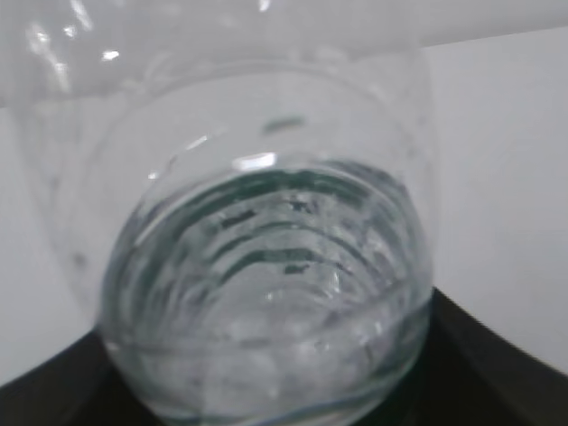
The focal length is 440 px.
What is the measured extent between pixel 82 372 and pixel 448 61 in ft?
0.992

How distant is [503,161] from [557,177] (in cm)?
2.4

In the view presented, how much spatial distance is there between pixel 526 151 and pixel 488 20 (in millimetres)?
172

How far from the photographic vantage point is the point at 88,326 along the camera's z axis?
18.6cm

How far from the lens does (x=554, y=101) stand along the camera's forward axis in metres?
0.242

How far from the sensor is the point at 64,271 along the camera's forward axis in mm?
218

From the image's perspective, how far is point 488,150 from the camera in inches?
8.73

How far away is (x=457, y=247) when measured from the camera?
178 mm

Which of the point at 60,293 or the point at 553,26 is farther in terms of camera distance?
the point at 553,26

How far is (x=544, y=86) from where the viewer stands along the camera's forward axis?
256mm

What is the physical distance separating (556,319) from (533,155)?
0.309 ft

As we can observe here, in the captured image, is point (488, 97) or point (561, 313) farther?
point (488, 97)

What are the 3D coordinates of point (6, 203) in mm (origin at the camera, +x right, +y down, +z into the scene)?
(-167, -6, 270)

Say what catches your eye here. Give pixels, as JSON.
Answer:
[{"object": "bottle", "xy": [268, 266]}]

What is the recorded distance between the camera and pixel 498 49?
304 mm

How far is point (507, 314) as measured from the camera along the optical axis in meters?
0.152

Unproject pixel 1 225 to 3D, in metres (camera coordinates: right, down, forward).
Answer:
(-0.159, 0.007, 0.254)

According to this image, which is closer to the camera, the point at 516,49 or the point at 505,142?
the point at 505,142
